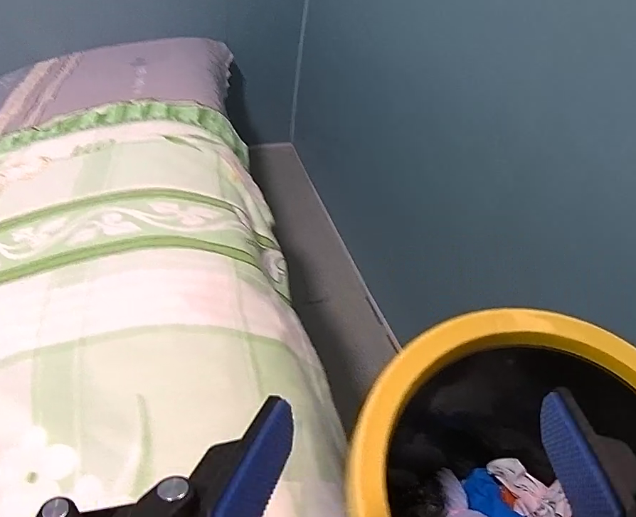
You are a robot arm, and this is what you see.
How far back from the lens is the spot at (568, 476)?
7.9cm
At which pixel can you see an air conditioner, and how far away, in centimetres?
I don't see the air conditioner anywhere in the frame.
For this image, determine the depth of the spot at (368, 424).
22.9cm
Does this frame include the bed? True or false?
True
